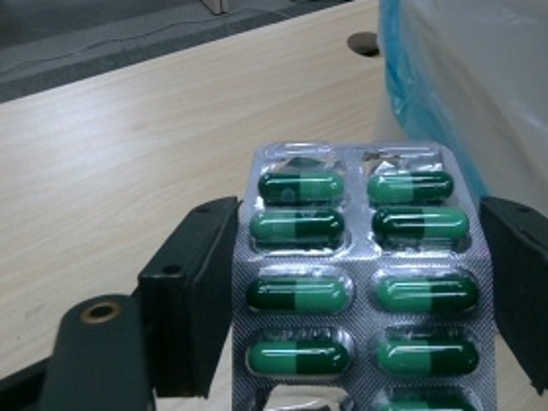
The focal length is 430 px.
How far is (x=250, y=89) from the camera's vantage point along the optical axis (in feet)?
1.279

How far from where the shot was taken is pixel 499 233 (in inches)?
3.20

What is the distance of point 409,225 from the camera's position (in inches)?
3.37

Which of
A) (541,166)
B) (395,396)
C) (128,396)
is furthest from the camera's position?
(541,166)

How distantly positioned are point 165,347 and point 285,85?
351 mm

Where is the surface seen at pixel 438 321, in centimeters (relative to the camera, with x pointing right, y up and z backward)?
(3.2, -2.2, -7.9)

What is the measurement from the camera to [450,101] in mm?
168

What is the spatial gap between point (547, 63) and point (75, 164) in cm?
31.3

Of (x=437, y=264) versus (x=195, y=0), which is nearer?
(x=437, y=264)

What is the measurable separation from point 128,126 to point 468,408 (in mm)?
339

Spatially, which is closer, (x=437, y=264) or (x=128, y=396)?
(x=128, y=396)

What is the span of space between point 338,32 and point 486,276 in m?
0.423

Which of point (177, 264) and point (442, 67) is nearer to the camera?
point (177, 264)

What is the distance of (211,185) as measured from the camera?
1.059 feet

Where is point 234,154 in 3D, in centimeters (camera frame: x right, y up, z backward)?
(-3.0, 4.0, -34.2)

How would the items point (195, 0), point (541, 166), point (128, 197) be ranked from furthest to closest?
point (195, 0), point (128, 197), point (541, 166)

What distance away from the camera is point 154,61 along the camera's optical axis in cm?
41.2

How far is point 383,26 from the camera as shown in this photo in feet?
0.615

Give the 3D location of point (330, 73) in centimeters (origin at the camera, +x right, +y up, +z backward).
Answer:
(5.6, 12.8, -40.7)

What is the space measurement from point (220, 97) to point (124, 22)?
1507 millimetres

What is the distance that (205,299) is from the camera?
0.075 m

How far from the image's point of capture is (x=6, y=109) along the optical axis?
37.0 cm

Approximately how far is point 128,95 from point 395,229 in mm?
347
